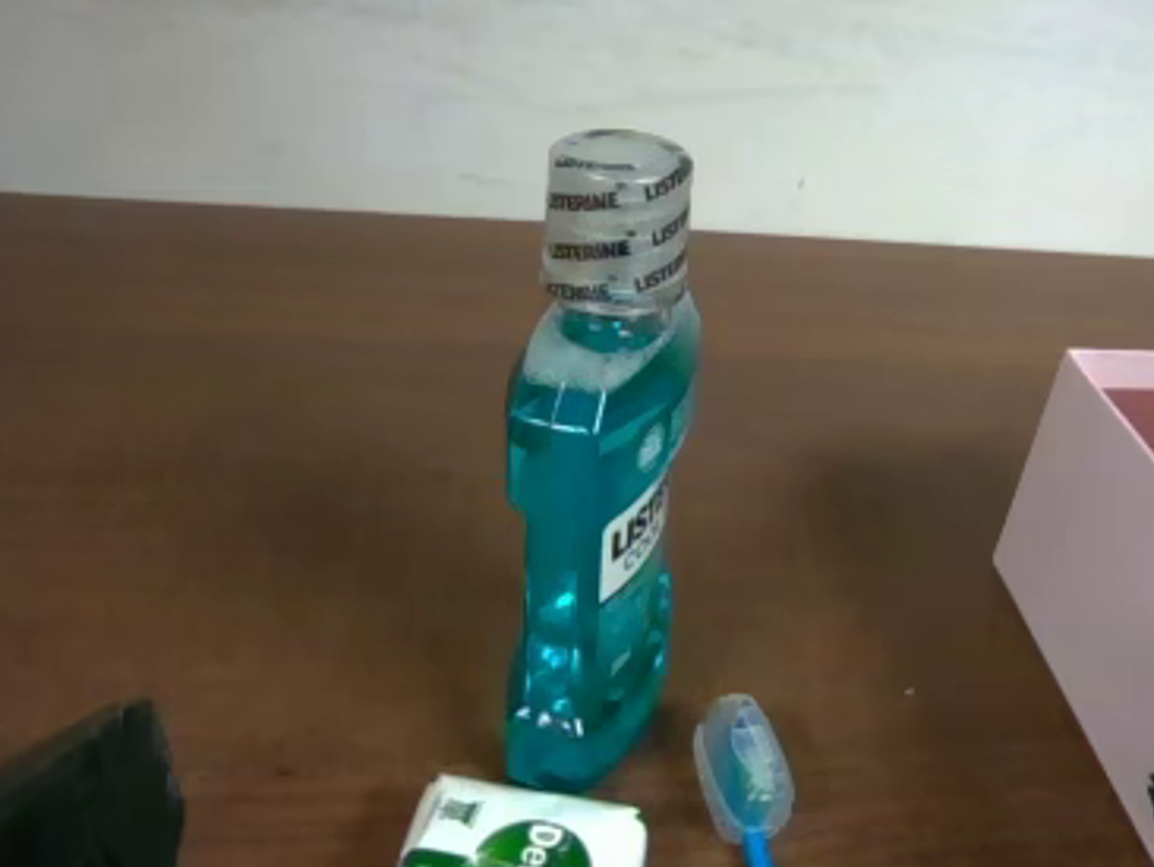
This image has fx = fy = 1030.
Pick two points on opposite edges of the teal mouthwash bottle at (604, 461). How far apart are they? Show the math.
Actual size ~ 3.8 cm
Opposite edges: (509, 452), (666, 468)
Size in pixels = sqrt((666 - 509)**2 + (468 - 452)**2) = 158 px
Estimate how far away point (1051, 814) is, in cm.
29.3
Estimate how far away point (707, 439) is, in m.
0.439
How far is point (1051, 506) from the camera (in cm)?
34.3
